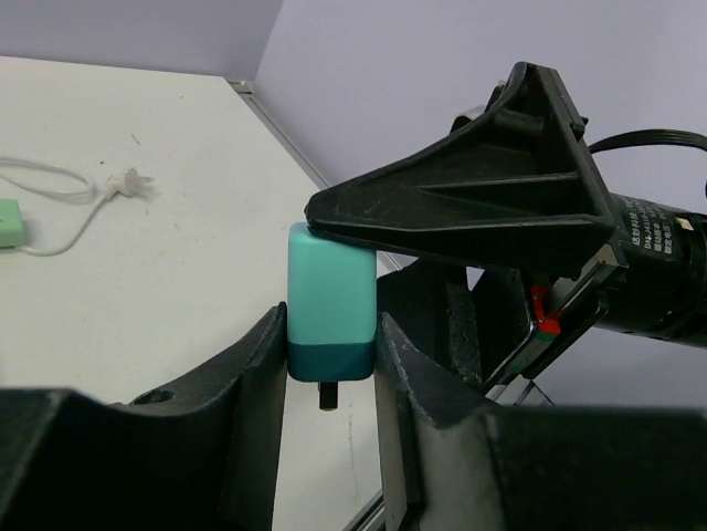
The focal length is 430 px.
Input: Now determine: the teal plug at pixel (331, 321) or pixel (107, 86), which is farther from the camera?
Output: It would be pixel (107, 86).
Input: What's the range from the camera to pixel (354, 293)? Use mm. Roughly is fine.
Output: Close to 124 mm.
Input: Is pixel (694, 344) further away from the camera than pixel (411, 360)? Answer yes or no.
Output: Yes.
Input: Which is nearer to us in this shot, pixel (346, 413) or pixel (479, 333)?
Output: Should be pixel (479, 333).
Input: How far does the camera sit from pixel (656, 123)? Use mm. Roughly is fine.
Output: Maybe 473 mm.
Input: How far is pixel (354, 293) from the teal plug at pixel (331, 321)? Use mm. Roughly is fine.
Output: It comes to 10 mm.
